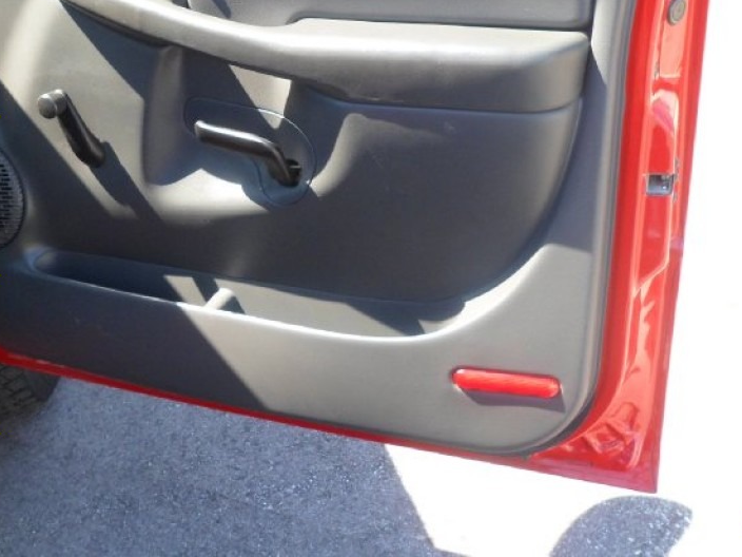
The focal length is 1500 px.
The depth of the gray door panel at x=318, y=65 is 1.98 metres.
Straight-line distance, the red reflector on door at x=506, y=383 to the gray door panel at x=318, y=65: 0.49 metres.
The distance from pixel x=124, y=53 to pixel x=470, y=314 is 0.60 metres.
